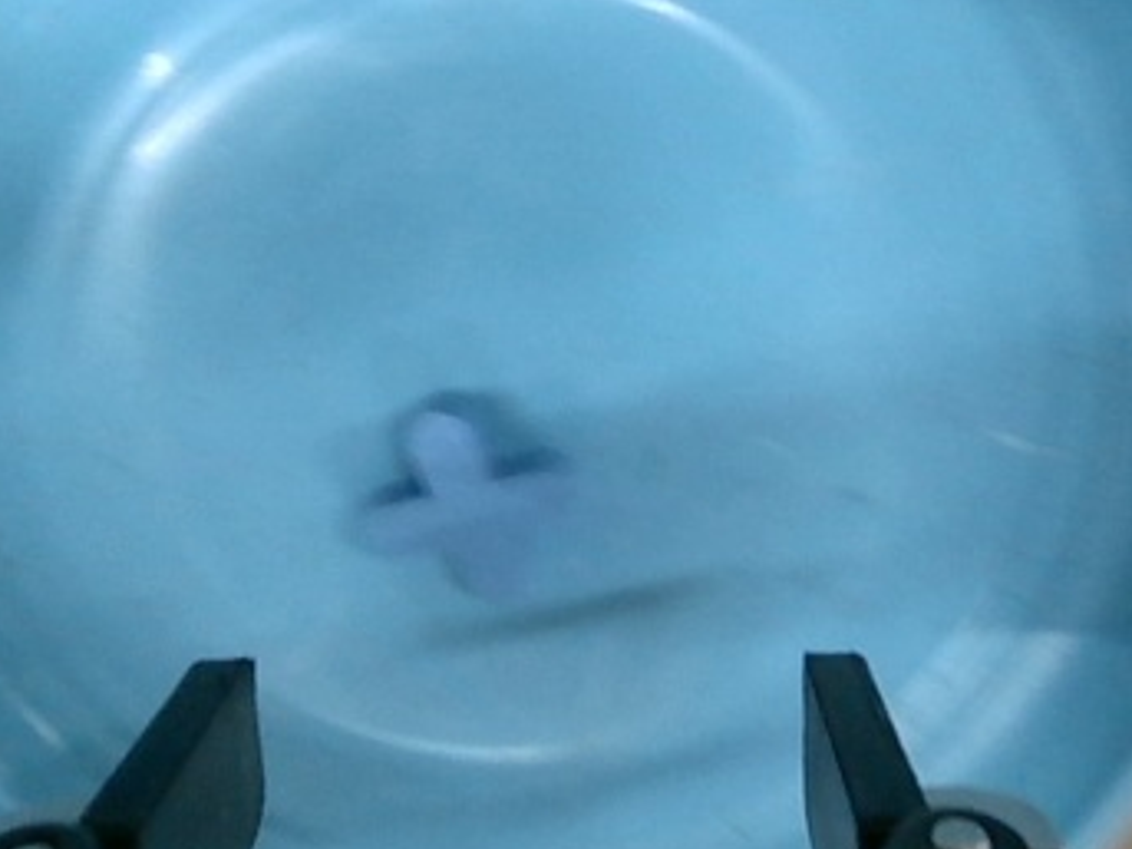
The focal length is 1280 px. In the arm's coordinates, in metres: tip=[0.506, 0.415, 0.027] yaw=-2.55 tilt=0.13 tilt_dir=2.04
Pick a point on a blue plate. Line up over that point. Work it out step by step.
Blue plate: at (476, 160)
Spot straight below the gripper: (538, 605)
Error right in the picture ≈ -0.007 m
Error up in the picture ≈ 0.067 m
Picture right, in the arm's axes = (cos(yaw), sin(yaw)) = (cos(-2.55), sin(-2.55)) = (-0.830, -0.558)
Picture up, in the arm's axes = (-sin(yaw), cos(yaw)) = (0.558, -0.830)
Move = error right · picture right + error up · picture up = -0.007 · (-0.830, -0.558) + 0.067 · (0.558, -0.830) = (0.043, -0.052) m
Goal = tip + move = (0.506, 0.415) + (0.043, -0.052) = (0.549, 0.363) m
Length of the move = √(0.043² + (-0.052)²) = 0.067 m
Lined up before moving (within 0.02 m)? 0.067 ≥ 0.02, so no
